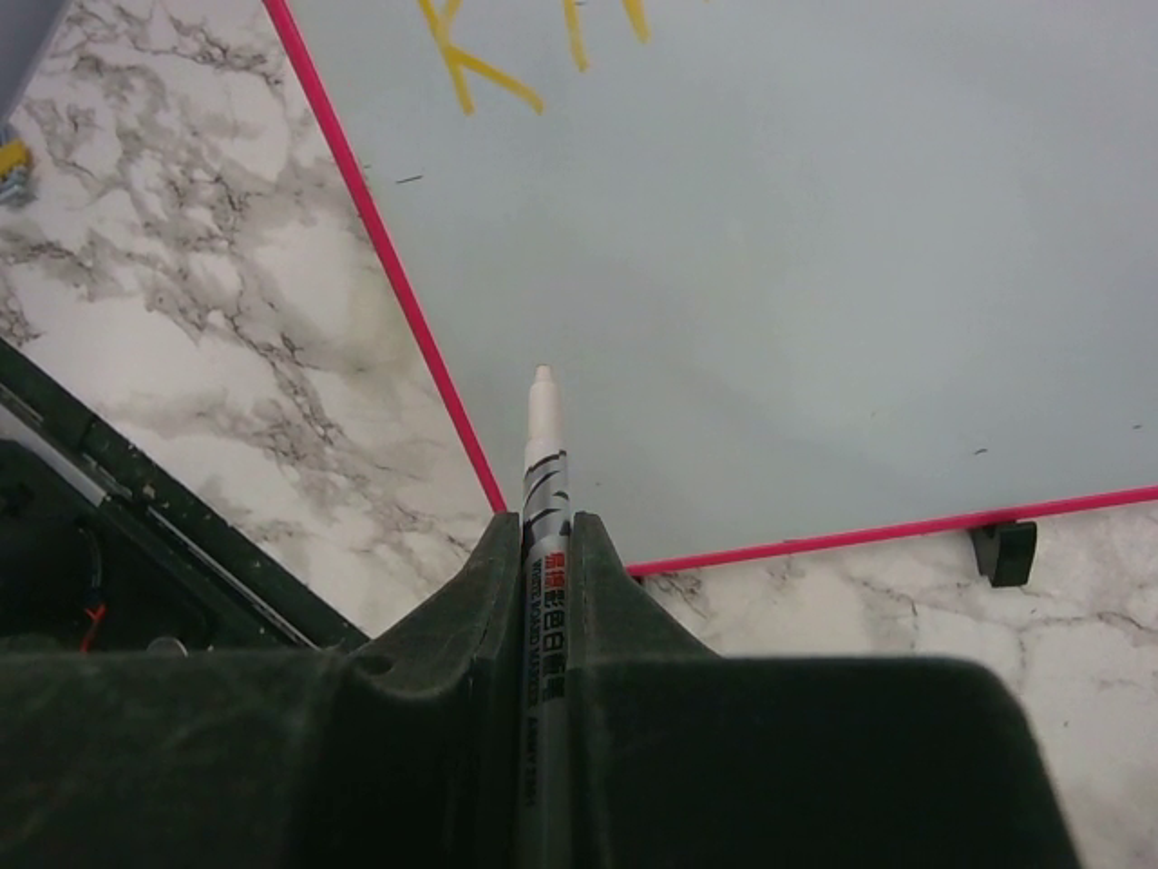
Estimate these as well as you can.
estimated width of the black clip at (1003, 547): 2.2 cm
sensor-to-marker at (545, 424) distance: 16.5 cm
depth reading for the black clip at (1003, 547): 26.1 cm
